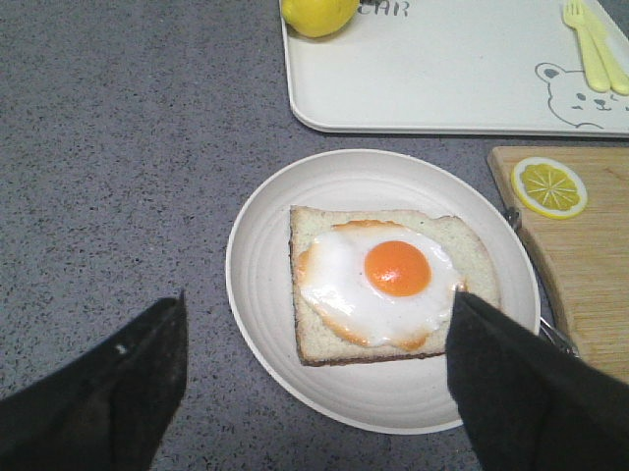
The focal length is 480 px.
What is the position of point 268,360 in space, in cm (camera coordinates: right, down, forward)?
(-2.6, 8.1, 26.8)

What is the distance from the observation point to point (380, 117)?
0.425 m

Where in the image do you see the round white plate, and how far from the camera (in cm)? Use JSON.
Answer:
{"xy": [284, 339], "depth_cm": 29.2}

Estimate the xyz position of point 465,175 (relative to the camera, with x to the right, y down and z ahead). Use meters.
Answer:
(0.124, -0.032, 0.400)

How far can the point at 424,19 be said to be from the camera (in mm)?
527

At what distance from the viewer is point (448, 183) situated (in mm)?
359

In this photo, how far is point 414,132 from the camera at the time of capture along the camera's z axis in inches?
16.25

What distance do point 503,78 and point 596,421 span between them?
18.60 inches

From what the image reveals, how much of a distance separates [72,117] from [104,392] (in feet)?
1.192

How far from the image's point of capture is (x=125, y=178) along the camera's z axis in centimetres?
35.4

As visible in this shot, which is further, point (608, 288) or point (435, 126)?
point (435, 126)

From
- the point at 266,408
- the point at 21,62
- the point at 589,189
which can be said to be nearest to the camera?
the point at 266,408

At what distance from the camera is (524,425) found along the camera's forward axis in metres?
0.081

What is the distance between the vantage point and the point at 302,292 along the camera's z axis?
0.961 ft

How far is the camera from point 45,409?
2.62 inches

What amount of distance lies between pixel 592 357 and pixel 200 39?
1.348 feet

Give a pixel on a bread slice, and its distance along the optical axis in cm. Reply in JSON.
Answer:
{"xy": [320, 345], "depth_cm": 28.0}

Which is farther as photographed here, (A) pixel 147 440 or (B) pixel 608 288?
(B) pixel 608 288

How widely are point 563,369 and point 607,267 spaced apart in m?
0.312
